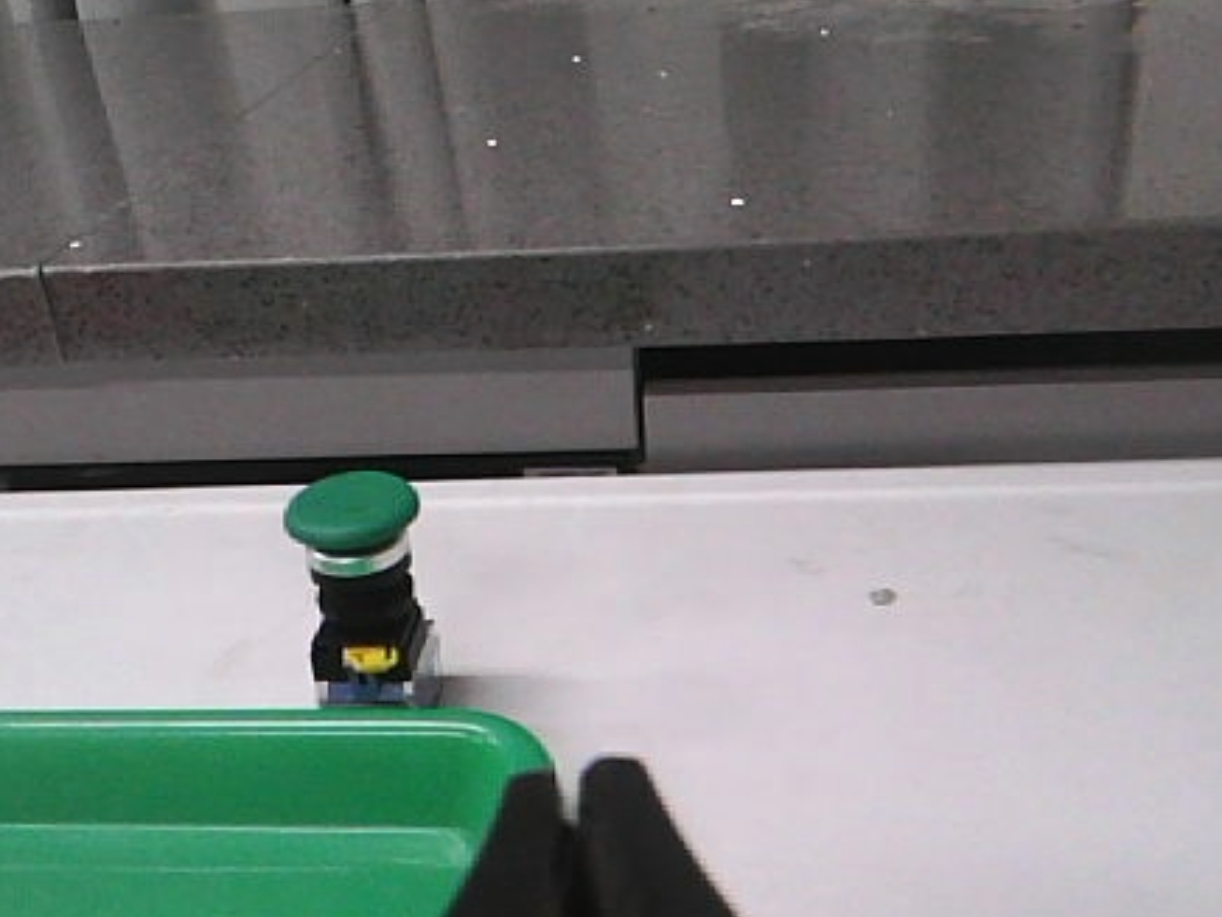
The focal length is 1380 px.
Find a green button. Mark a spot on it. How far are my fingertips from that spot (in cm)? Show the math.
Where the fingertips would meet: pixel (598, 873), depth ≈ 11.7 cm
Green button: pixel (357, 511), depth ≈ 38.3 cm
Ahead = object depth - fingertip depth = 38.3 - 11.7 = 26.6 cm
Right of the fingertips ≈ -6.0 cm
Down from the fingertips ≈ -2.7 cm
Distance = √(ahead² + right² + down²) = √(26.6² + (-6.0)² + (-2.7)²) = 27.4 cm
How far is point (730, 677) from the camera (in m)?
0.43
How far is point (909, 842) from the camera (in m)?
0.36
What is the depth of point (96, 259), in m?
0.54
